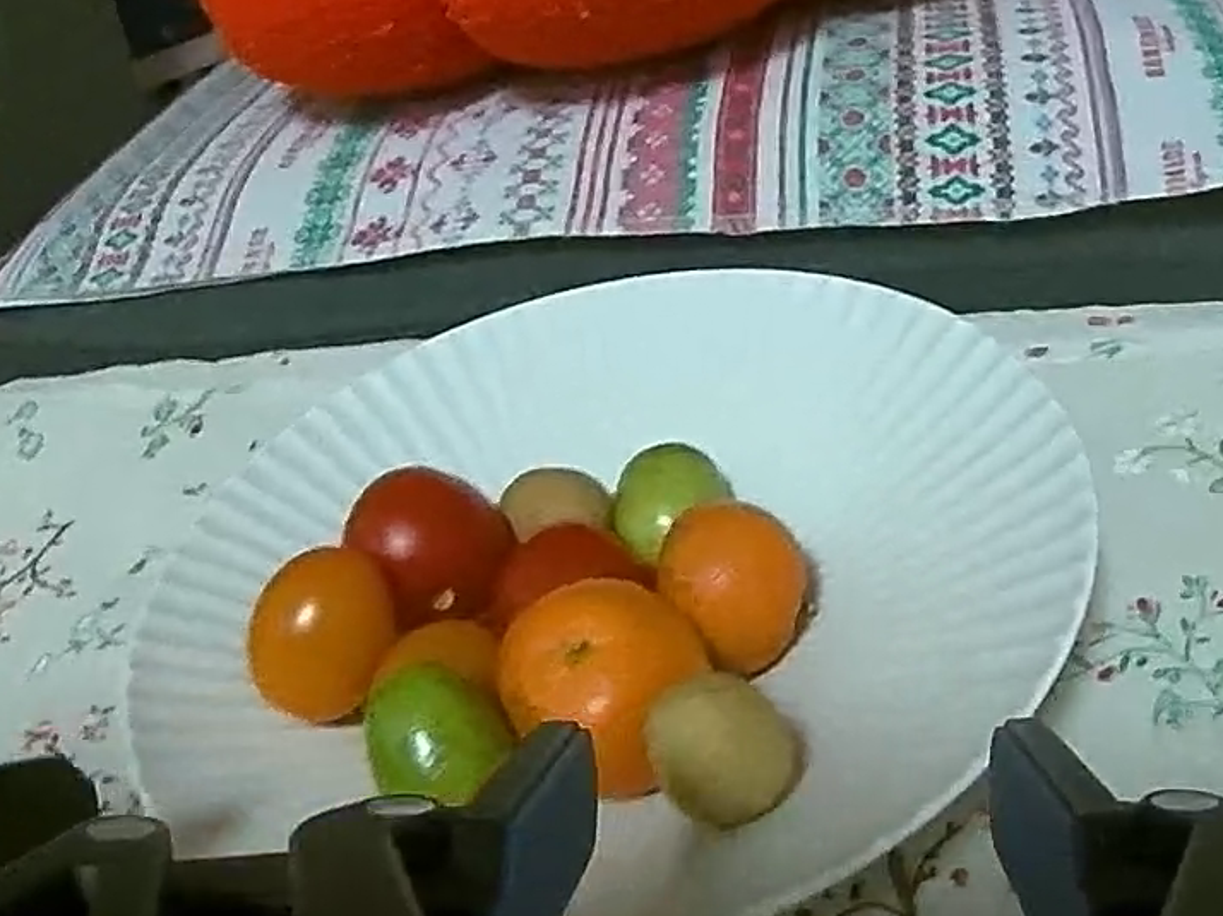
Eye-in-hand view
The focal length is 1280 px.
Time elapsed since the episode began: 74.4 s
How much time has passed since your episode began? 74.4 seconds
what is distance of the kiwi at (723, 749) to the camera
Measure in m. 0.212
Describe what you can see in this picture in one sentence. A white fluted plate holding small red, orange, green and brownish fruits sits on a floral cloth, with a patterned cloth and a bright orange object behind it and dark gripper fingers in the foreground.
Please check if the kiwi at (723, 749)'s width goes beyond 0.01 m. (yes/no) yes
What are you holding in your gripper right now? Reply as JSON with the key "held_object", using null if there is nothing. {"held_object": null}
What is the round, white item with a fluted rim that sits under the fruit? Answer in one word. Plate
